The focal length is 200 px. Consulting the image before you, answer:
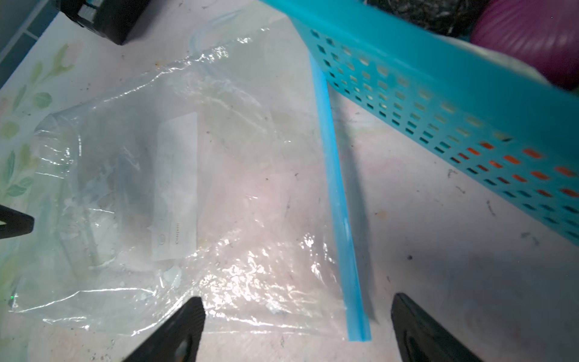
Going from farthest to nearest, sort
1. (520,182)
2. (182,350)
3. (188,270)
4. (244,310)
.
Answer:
(188,270)
(244,310)
(520,182)
(182,350)

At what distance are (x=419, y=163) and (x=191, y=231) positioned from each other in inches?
7.90

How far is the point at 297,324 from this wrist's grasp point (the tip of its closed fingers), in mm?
72

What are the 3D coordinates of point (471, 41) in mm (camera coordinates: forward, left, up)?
(126, -109, 86)

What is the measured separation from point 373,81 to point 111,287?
0.287 m

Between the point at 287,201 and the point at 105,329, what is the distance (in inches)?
8.49

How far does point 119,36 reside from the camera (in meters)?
0.269

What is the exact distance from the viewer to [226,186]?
19.1 cm

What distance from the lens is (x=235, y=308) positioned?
0.167 meters

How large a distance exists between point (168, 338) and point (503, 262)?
0.183 metres

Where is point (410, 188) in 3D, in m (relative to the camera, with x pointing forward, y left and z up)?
(0.149, -0.085, 0.000)

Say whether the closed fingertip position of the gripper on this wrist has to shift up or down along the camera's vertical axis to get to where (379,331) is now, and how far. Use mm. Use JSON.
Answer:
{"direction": "down", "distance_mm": 39}

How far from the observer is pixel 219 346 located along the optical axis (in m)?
0.165

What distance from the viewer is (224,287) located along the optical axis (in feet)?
0.567

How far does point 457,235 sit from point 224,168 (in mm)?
191

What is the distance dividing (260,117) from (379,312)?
177 millimetres

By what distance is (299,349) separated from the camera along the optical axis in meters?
0.149

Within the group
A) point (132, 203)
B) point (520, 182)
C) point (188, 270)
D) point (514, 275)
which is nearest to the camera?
point (520, 182)

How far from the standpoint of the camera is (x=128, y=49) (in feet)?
0.892

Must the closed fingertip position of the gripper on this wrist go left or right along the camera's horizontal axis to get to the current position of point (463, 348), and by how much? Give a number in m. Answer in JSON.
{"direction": "right", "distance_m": 0.054}

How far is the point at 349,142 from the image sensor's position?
0.167 m

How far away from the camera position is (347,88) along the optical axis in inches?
5.85

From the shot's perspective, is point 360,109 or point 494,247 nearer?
point 494,247

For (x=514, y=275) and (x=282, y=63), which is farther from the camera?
(x=282, y=63)

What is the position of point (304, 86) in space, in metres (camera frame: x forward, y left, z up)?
(0.187, -0.009, 0.089)

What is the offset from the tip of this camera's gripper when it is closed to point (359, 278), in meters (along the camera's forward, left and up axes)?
(0.052, -0.047, -0.009)

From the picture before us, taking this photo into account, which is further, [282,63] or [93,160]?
[93,160]
